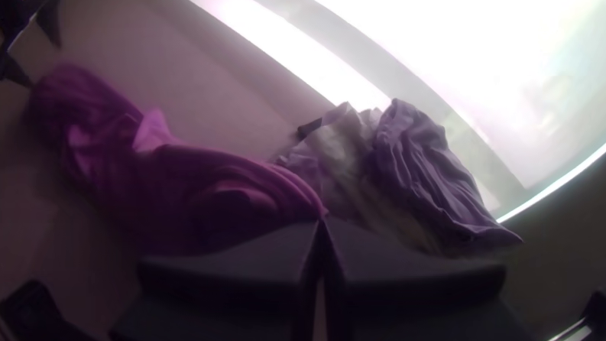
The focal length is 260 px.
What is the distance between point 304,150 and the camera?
16.12 inches

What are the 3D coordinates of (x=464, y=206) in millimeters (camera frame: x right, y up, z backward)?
(246, -60, -347)

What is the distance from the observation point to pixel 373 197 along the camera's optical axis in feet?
1.07

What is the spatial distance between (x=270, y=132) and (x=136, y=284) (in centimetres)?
32.3

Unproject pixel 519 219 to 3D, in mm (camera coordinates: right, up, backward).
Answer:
(641, -163, -580)

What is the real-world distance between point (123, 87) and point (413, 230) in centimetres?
51.7

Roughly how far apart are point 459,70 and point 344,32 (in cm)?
29.0

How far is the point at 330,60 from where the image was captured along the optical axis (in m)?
0.63

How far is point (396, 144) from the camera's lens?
32.6 centimetres

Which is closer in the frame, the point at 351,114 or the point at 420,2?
the point at 351,114

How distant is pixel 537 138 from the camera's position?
45.2 cm

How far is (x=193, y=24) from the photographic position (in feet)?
1.70

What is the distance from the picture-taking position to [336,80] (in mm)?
624

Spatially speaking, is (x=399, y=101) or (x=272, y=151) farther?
(x=272, y=151)

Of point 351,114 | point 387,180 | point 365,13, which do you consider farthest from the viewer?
point 365,13

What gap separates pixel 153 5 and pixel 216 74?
12.67 inches

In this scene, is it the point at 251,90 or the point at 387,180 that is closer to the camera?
the point at 387,180

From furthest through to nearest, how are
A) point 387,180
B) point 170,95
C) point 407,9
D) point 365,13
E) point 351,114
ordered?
1. point 365,13
2. point 407,9
3. point 170,95
4. point 351,114
5. point 387,180

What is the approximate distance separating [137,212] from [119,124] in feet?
0.36

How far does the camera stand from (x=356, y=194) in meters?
0.33

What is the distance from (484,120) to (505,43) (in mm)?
200

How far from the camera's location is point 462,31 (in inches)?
16.82

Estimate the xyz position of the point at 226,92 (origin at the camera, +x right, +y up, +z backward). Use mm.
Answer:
(-143, 142, -457)
